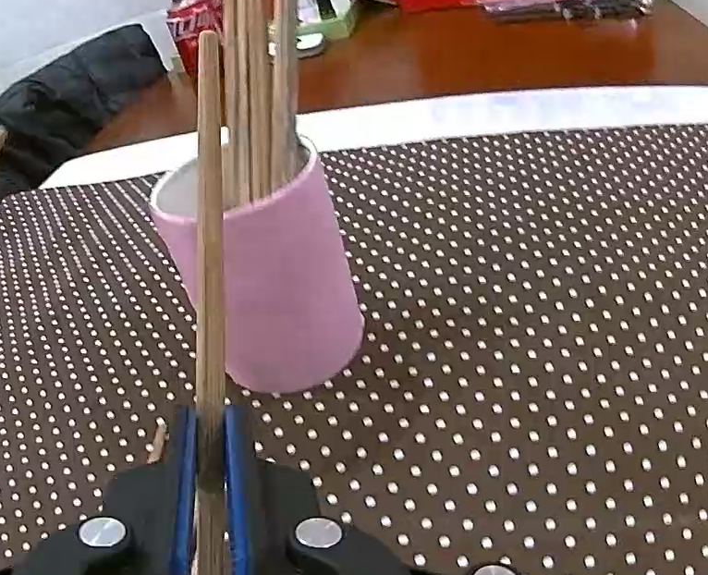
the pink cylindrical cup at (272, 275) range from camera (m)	0.24
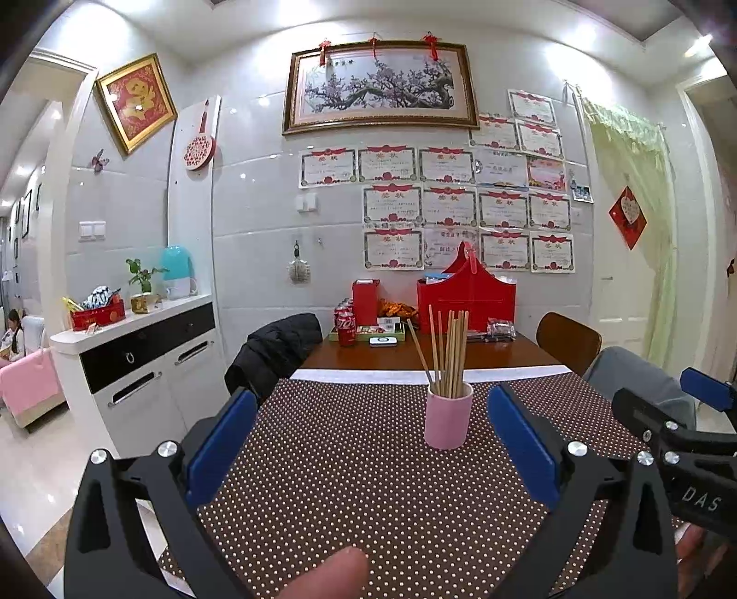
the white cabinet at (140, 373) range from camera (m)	0.83
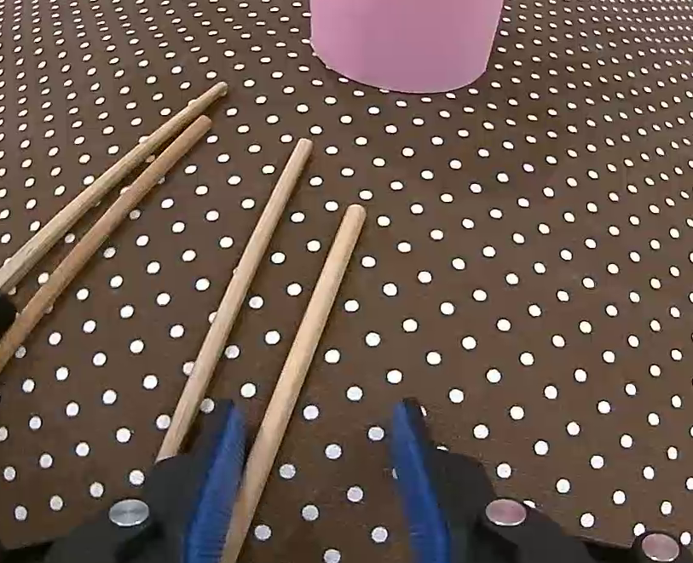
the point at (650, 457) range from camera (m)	0.12
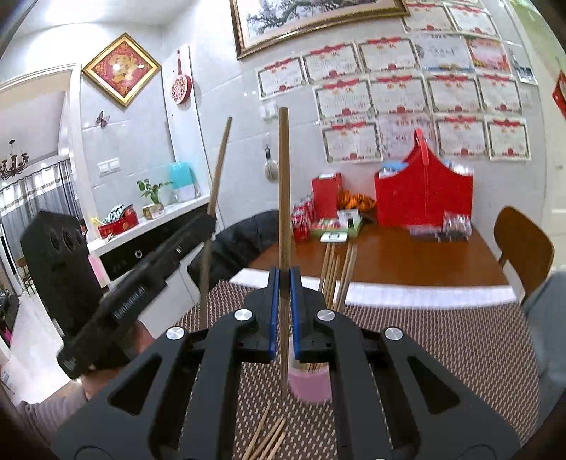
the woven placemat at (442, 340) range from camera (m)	0.28
